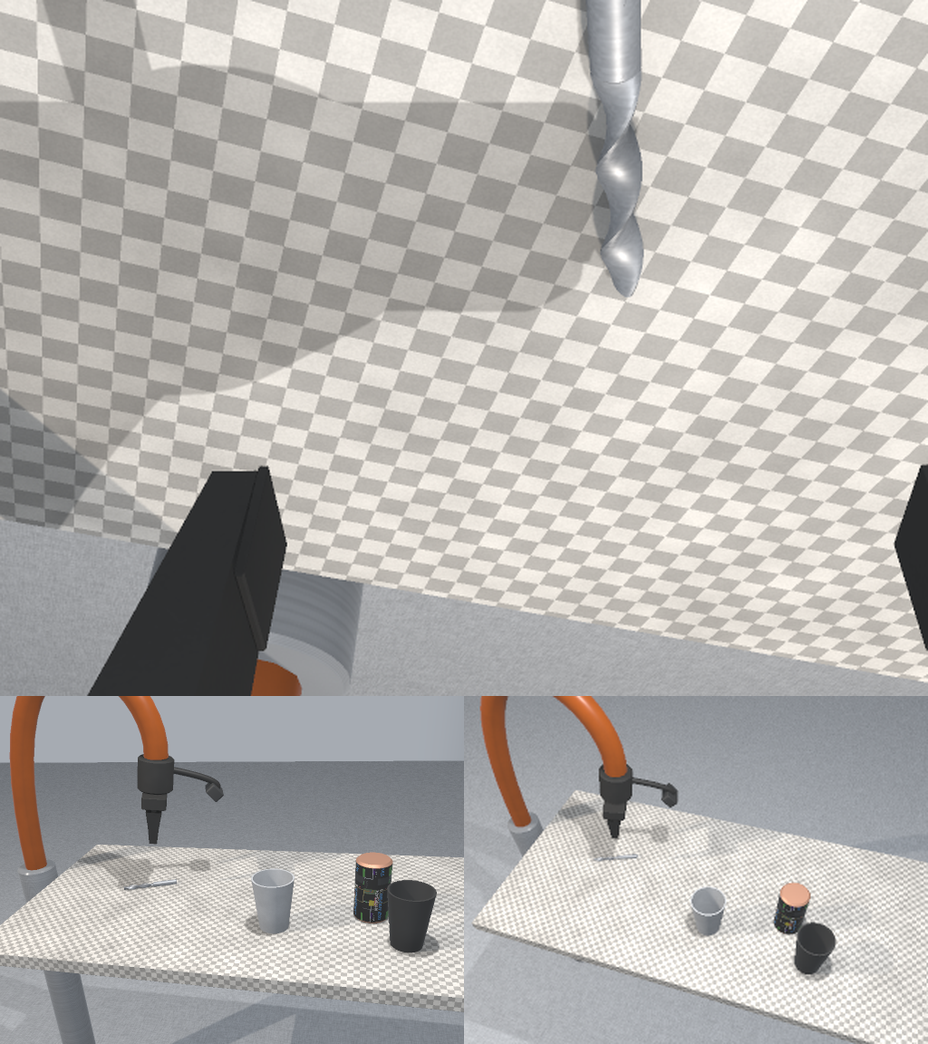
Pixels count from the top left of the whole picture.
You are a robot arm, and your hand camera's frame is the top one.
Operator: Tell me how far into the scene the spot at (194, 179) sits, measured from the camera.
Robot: roughly 273 mm
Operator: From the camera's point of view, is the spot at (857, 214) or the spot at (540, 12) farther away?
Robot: the spot at (857, 214)
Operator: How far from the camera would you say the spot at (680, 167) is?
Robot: roughly 260 mm
